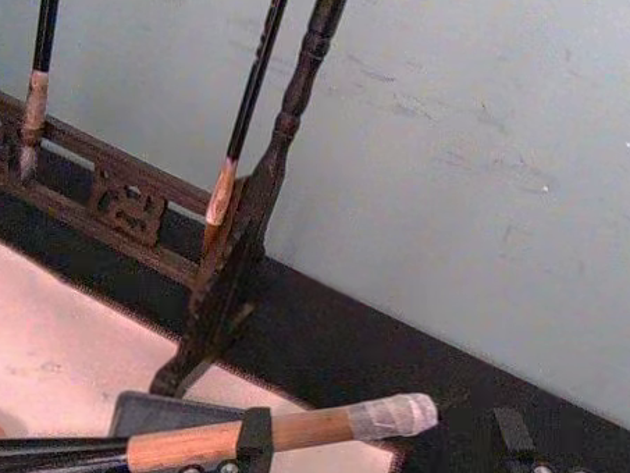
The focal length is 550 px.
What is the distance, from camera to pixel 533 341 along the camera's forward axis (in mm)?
446

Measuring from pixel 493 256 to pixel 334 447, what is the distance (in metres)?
0.207

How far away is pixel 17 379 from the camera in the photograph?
0.297 meters

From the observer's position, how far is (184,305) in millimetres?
394

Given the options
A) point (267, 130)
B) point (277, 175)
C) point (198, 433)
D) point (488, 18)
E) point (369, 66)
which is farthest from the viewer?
point (267, 130)

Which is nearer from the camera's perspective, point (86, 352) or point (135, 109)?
point (86, 352)

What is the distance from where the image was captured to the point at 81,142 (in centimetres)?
32.7

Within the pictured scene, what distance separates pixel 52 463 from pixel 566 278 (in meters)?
0.370

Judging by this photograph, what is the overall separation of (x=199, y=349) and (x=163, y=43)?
0.918 feet

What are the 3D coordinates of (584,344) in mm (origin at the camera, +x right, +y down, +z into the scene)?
(222, 89, 432)

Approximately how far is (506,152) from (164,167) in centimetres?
30.1

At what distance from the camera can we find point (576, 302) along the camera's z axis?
42.3 centimetres

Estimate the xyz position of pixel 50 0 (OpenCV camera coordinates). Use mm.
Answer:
(-136, -122, 295)

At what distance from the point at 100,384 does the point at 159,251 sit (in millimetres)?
82

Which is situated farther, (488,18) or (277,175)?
(488,18)

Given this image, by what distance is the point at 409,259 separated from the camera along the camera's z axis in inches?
18.12

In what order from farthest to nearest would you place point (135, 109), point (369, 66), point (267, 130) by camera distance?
point (135, 109)
point (267, 130)
point (369, 66)

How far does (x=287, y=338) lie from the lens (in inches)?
15.81

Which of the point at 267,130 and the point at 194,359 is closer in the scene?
the point at 194,359

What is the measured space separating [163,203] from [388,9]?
219 millimetres

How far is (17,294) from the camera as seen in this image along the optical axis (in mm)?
352

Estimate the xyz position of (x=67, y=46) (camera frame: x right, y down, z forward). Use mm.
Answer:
(-219, -169, 508)

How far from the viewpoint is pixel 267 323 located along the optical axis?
41.1 cm
